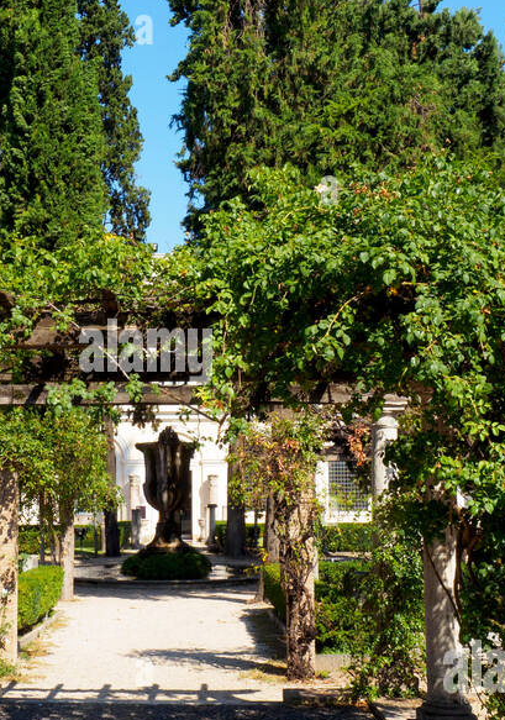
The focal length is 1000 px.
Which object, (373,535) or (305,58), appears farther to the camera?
(305,58)

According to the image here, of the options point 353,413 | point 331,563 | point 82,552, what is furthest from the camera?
point 82,552

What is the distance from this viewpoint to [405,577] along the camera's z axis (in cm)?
924

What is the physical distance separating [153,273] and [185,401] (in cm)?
92

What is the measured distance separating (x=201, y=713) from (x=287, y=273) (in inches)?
218

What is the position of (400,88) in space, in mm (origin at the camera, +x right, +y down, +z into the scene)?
(2701, -5029, 19316)

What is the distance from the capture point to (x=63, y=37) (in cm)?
1688

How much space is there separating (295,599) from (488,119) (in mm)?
14356

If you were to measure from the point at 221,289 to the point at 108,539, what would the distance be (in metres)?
25.7

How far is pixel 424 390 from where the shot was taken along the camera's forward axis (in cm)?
607

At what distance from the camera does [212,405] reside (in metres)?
5.59

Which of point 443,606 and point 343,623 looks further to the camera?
point 343,623

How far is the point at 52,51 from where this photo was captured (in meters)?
16.5

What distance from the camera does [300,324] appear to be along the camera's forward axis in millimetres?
5548

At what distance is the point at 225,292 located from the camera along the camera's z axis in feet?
18.1

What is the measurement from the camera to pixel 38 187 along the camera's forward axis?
52.4 feet

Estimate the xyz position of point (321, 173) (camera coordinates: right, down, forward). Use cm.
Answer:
(110, -305, 1686)

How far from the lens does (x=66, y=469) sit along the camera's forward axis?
14201 millimetres

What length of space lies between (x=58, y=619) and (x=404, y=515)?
11371 millimetres

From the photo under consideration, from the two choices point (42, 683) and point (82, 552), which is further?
point (82, 552)

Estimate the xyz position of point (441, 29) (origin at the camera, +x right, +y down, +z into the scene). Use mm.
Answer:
(4008, -7114, 22582)

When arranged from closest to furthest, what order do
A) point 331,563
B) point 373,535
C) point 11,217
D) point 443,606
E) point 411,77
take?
point 443,606
point 373,535
point 331,563
point 11,217
point 411,77

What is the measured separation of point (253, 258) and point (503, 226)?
1.27m
